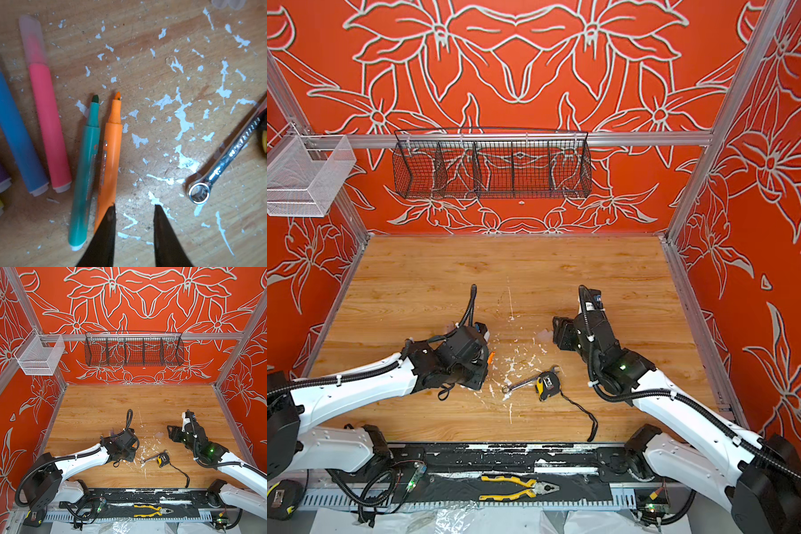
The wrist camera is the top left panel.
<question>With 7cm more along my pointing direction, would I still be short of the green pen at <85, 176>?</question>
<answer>no</answer>
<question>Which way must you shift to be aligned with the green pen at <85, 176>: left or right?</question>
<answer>left</answer>
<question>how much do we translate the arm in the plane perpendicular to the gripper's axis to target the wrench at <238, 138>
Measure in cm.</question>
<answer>right 11.0cm and up 1.1cm</answer>
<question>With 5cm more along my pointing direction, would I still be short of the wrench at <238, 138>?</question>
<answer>yes</answer>
